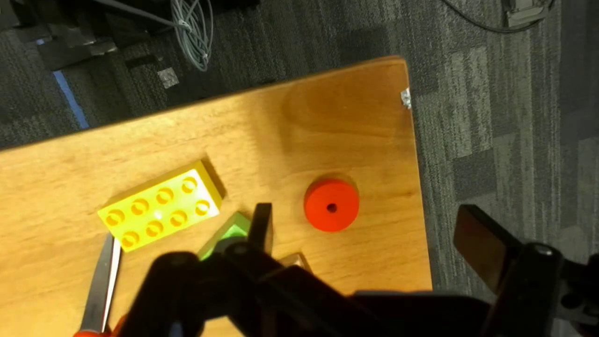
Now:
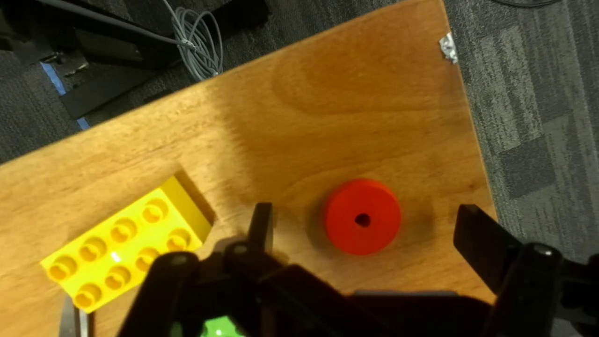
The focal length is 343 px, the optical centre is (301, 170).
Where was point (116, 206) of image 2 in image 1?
[153, 177]
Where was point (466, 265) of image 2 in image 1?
[398, 247]
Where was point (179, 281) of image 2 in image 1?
on the gripper
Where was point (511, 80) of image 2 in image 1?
[473, 95]
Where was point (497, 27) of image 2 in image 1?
[468, 45]
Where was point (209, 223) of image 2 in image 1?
[221, 198]
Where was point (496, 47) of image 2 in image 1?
[464, 63]
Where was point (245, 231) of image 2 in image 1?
[247, 208]
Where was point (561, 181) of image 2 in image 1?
[500, 190]
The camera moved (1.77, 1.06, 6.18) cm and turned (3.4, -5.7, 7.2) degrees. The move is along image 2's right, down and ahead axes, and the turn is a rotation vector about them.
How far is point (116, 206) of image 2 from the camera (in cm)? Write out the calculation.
In image 1: (153, 177)
Lens distortion: small
Corrected for the turn = (153, 177) rotated by (-3.4, 5.7, -7.2) degrees = (195, 213)
Shift in x = 195 − 116 = 79 px
Pixels from centre = 195 − 301 = -106 px
Depth = (focal length × move right − pixels from centre × move ahead) ÷ shift = (343 × 1.77 − (-106) × 6.18) ÷ 79 = (607.11 − (-655.08)) ÷ 79 = 1262.19 ÷ 79 = 16.0 cm
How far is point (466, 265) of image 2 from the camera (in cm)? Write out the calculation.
In image 1: (398, 247)
Lens distortion: small
Corrected for the turn = (398, 247) rotated by (-3.4, 5.7, -7.2) degrees = (449, 256)
Shift in x = 449 − 466 = -17 px
Pixels from centre = 449 − 301 = 148 px
Depth = (focal length × move right − pixels from centre × move ahead) ÷ shift = (343 × 1.77 − 148 × 6.18) ÷ (-17) = (607.11 − 914.64) ÷ (-17) = -307.53 ÷ (-17) = 18.1 cm
